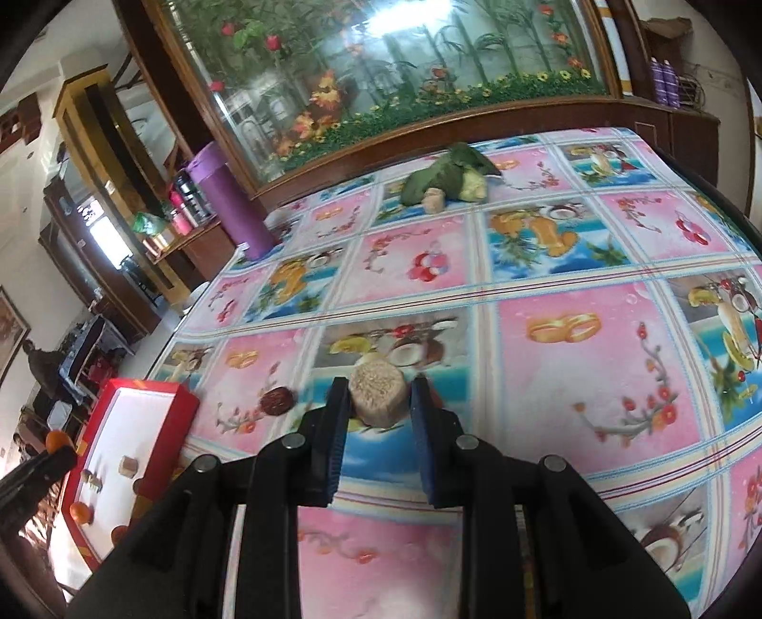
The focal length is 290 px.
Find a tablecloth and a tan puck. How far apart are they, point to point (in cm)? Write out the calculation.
Tablecloth: at (595, 381), depth ≈ 12.9 cm
Tan puck: at (378, 395), depth ≈ 11.7 cm
Gap across the image ≈ 12.3 cm
Depth gap = 12.9 − 11.7 = 1.2 cm
Straight-line distance = √(gap across the image² + depth gap²) = √(12.3² + 1.2²) = 12.4 cm
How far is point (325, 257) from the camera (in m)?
0.364
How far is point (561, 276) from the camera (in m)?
0.190
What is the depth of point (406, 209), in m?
0.373
